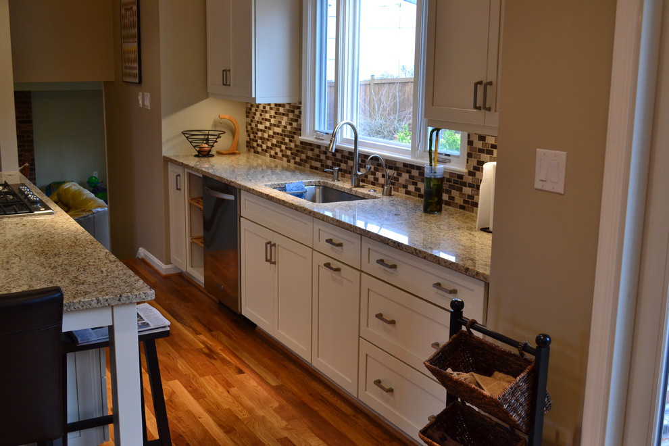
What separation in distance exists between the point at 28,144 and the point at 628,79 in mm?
7599

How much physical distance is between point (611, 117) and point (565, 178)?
21cm

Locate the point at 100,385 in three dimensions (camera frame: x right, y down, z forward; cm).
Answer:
(-85, 59, 252)

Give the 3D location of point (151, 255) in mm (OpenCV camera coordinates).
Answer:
(-1461, 256, 5527)

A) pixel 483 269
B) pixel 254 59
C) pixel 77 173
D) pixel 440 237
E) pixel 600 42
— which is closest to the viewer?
pixel 600 42

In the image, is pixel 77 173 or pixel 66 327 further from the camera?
pixel 77 173

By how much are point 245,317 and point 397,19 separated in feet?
6.38

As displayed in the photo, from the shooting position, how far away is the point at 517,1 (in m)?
1.98

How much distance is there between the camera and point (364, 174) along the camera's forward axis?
3.82 m

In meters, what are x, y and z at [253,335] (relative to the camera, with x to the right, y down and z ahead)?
(-0.47, 0.65, 4.02)

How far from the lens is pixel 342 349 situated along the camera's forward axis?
311 centimetres

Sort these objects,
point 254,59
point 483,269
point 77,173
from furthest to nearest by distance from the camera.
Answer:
point 77,173, point 254,59, point 483,269

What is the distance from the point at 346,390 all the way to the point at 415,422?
51 centimetres

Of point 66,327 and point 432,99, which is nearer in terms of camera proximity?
point 66,327

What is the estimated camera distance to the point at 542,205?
1.96 metres

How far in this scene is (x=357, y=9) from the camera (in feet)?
12.9

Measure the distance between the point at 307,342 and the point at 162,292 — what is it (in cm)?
175

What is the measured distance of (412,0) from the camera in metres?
3.49

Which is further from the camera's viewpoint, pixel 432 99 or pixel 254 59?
pixel 254 59

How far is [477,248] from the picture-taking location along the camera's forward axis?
255 cm

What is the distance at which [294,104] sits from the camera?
4.61m

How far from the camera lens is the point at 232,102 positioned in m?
5.21

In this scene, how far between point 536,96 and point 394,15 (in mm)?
1858
